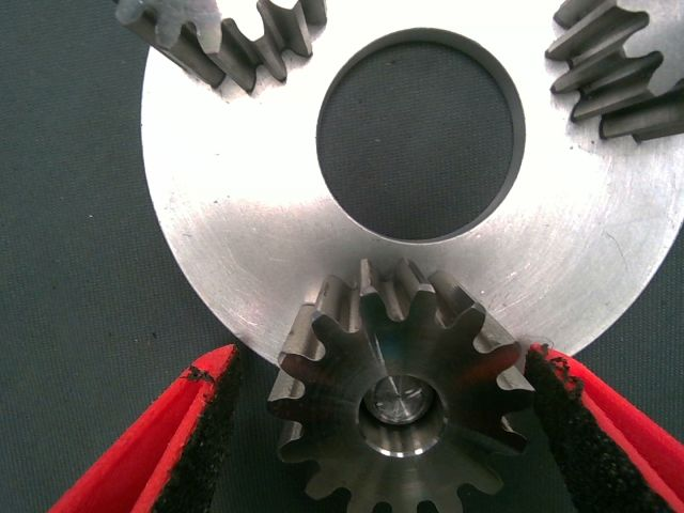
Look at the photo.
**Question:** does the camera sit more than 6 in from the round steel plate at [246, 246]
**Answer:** no

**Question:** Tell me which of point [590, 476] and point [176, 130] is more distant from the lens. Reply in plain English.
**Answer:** Between point [590, 476] and point [176, 130], the greater distance from the camera belongs to point [176, 130].

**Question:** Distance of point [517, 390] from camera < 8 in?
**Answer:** yes

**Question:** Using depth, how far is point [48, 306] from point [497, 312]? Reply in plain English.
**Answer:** The segment joining point [48, 306] and point [497, 312] has a length of 5 in.

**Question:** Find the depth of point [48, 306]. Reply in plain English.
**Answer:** In camera coordinates, point [48, 306] has a depth of 5 in.

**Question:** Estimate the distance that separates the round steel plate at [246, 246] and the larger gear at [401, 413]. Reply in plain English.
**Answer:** Measured point to point, the round steel plate at [246, 246] and the larger gear at [401, 413] are 2 in apart.

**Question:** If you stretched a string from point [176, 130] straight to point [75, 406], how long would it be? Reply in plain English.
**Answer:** The distance of point [176, 130] from point [75, 406] is about 3 in.

